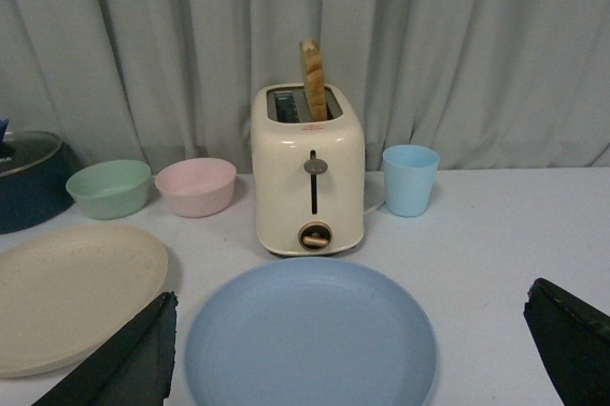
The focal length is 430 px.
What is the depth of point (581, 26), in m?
0.576
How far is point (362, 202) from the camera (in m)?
0.510
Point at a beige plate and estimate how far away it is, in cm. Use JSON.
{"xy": [52, 295], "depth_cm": 46.6}
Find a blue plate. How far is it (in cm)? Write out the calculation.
Pixel: (310, 351)
Opposite edges: (184, 354), (437, 354)
Apparent size = 437 - 184 = 253 px
Real size ≈ 22.1 cm
Depth = focal length × real size / apparent size = 430 × 22.1 / 253 = 37.6 cm
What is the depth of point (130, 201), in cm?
60.5
